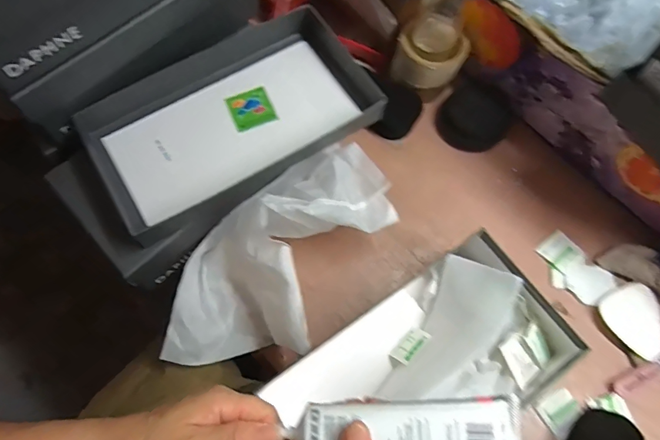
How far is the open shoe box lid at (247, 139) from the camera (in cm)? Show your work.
Opposite edges: (106, 191), (356, 62)
Actual span ≈ 32.6 cm
Apparent span = sqrt((356 - 106)^2 + (191 - 62)^2) = 281 px
Focal length ≈ 440 px
Depth = focal length * actual span / apparent span = 440 * 32.6 / 281 = 51.0 cm
